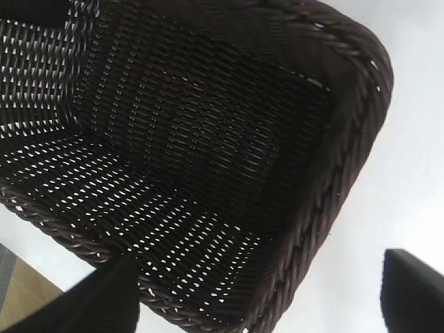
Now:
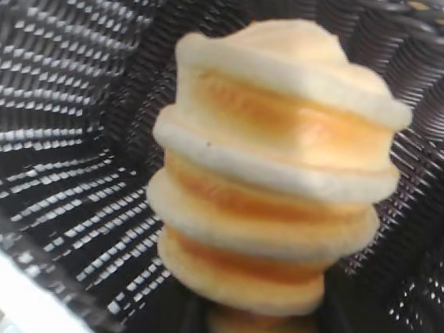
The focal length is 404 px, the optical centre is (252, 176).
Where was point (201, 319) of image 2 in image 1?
on the gripper
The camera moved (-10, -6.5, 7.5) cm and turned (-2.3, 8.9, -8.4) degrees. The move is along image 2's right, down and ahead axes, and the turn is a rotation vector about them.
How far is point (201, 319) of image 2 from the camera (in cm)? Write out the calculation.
In image 1: it moves with the camera, so can't triangulate
Estimated depth: about 9.1 cm
